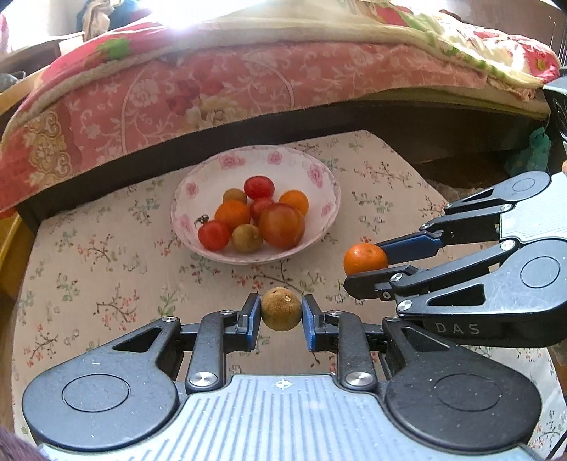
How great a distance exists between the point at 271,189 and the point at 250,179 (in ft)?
0.084

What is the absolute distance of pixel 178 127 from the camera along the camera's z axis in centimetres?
31.7

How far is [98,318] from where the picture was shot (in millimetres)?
211

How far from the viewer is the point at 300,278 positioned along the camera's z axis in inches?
9.69

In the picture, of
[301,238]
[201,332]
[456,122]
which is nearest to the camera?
[201,332]

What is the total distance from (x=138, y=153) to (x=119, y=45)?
160mm

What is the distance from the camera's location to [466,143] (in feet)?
1.796

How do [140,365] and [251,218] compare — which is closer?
[140,365]

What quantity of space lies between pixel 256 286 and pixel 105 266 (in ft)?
0.585

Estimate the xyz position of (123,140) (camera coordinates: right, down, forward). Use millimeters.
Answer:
(-219, -137, 298)

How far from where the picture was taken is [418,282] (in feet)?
0.380

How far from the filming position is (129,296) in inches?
9.04

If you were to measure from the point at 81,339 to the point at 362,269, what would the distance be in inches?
10.52

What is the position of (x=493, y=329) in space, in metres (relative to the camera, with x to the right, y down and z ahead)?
(0.076, 0.032, 0.069)

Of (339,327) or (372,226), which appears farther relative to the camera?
(372,226)

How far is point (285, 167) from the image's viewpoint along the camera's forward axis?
1.068ft

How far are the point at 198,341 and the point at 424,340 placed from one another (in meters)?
0.078

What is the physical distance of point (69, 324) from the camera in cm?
20.2

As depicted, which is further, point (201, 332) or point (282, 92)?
point (282, 92)

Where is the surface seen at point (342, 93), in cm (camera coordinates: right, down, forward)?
(9.3, -22.7, 36.0)

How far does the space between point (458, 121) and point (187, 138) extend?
0.585 metres

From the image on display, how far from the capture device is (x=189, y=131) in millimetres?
323

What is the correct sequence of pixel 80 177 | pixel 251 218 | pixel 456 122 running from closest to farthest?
pixel 251 218
pixel 80 177
pixel 456 122
